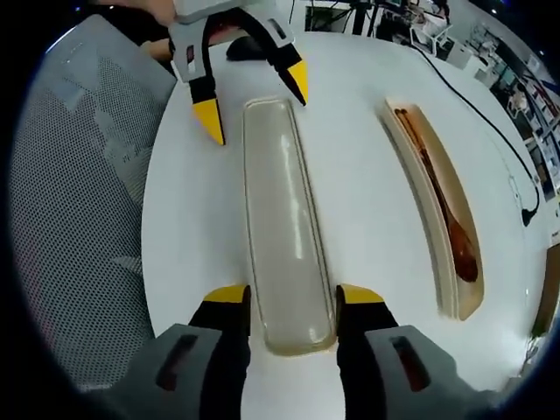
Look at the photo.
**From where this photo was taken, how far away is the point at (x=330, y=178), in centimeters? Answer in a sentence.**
Measured from the camera, the point at (x=330, y=178) is 15.3 centimeters away.

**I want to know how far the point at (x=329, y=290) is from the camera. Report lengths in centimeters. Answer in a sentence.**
The range from the camera to the point at (x=329, y=290) is 12.3 centimeters.

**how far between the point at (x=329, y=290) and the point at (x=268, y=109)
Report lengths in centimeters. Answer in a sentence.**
The point at (x=329, y=290) and the point at (x=268, y=109) are 18.4 centimeters apart.

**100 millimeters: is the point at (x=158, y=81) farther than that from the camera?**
yes

